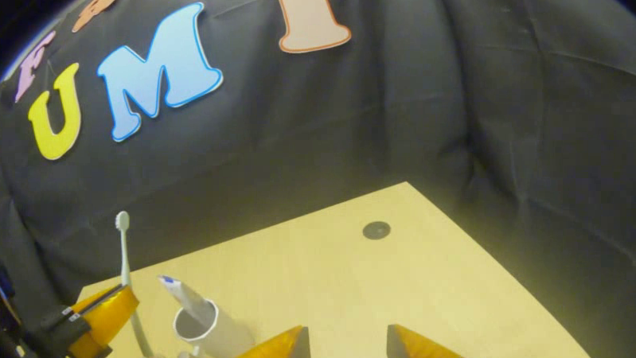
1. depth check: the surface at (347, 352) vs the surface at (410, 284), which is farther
The surface at (410, 284)
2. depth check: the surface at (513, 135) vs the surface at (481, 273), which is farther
The surface at (513, 135)
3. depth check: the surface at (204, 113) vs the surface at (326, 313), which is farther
The surface at (204, 113)
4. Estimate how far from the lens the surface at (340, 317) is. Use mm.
~314 millimetres
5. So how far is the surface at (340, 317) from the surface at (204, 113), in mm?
~528 millimetres
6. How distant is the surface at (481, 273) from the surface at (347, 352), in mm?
~239 millimetres
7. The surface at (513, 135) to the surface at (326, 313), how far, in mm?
~550 millimetres
